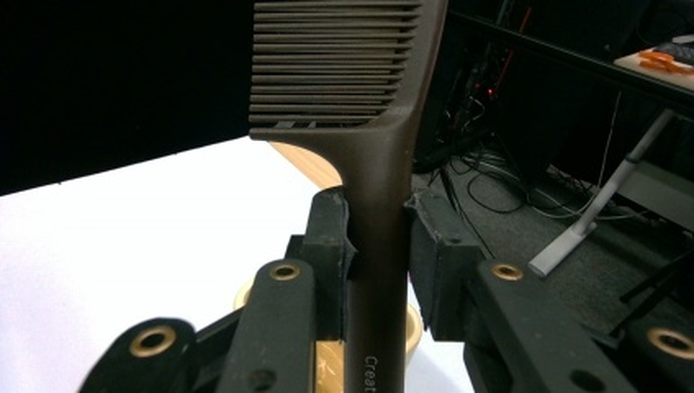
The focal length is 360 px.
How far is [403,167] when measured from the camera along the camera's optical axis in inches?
3.24

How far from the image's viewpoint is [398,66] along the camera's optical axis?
7.9 centimetres

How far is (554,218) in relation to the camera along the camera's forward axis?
1.508m

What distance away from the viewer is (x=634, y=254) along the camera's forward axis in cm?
140.3

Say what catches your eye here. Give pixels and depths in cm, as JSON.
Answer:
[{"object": "dark comb", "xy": [360, 99], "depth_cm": 8.0}]

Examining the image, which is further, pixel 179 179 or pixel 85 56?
pixel 85 56

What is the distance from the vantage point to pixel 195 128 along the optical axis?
794mm

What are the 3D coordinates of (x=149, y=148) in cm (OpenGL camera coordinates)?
(-41.5, 10.0, -74.6)

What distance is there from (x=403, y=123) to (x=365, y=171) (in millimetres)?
14

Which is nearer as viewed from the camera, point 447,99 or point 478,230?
point 478,230

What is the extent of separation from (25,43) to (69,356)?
551 mm

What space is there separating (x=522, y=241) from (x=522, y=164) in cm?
35.1

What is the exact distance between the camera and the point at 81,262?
316mm

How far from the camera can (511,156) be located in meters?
1.612

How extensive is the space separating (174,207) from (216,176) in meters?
0.069

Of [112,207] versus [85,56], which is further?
[85,56]

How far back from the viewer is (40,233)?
334 mm

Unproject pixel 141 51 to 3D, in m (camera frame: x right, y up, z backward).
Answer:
(-0.382, 0.269, -0.659)
